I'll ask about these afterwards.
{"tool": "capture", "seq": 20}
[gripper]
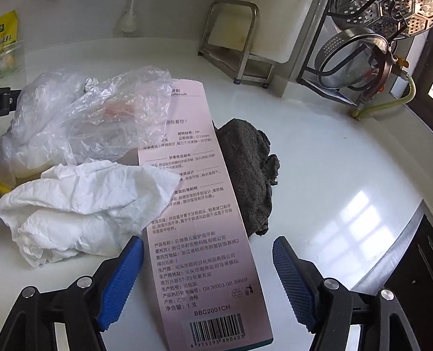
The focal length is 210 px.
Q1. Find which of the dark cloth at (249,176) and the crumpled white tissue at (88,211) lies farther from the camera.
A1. dark cloth

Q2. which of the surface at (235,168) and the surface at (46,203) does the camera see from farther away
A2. surface at (235,168)

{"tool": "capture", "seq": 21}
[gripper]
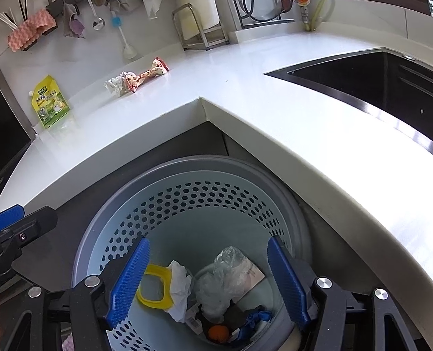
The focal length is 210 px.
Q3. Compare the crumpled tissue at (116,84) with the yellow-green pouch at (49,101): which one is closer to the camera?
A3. crumpled tissue

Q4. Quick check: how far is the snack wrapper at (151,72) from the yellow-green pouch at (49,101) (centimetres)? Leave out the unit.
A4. 49.1

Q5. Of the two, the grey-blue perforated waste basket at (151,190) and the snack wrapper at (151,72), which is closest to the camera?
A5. grey-blue perforated waste basket

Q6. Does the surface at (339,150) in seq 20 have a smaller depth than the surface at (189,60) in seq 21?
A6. Yes.

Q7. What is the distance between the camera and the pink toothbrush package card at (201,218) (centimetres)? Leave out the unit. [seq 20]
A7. 11.3

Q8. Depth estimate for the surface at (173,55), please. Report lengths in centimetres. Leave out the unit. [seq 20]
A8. 45.6

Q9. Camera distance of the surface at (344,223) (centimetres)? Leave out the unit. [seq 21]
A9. 11.1

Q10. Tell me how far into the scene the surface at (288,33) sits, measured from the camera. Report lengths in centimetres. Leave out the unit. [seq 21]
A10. 56.2

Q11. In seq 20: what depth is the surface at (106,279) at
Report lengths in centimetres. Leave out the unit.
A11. 6.9

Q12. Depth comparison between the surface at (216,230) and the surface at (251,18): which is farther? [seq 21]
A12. surface at (251,18)

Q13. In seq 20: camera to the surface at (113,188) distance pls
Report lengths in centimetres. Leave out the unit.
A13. 10.8

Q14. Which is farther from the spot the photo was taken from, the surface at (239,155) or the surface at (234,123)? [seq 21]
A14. surface at (239,155)

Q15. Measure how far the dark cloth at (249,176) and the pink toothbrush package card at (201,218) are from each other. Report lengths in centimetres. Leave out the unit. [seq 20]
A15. 4.2

